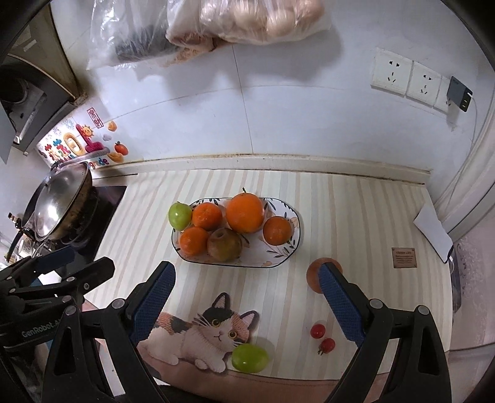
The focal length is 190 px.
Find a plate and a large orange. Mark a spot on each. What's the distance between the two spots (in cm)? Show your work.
Plate: pixel (260, 255), depth: about 36.8 cm
Large orange: pixel (244, 213), depth: about 34.9 cm
Offset across the image: about 8.7 cm
Depth offset = 36.8 - 34.9 = 1.9 cm
Total distance = sqrt(offset across the image^2 + depth offset^2) = sqrt(8.7^2 + 1.9^2) = 8.9 cm
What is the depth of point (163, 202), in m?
0.500
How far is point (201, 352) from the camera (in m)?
0.281
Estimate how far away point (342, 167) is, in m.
0.444
